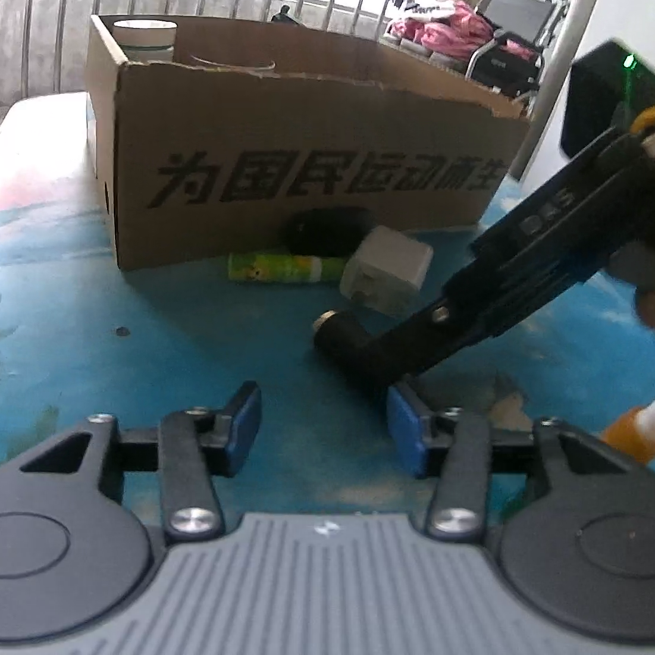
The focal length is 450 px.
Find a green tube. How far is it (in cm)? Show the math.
Position in the image: (283, 269)
Opposite edges: (226, 266), (343, 271)
Span in the image = √((343 − 226)² + (271 − 266)²) = 117 px
Physical span ≈ 6.8 cm
Depth = focal length × physical span ÷ span in the image = 450 × 6.8 ÷ 117 = 26.2 cm
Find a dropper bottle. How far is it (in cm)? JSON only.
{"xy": [646, 426], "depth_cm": 11.2}
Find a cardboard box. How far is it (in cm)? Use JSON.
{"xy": [298, 162], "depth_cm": 24.0}
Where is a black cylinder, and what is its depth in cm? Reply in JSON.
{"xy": [339, 337], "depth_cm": 20.6}
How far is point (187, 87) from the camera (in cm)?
17.9
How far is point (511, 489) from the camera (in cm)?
18.0
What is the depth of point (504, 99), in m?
0.34
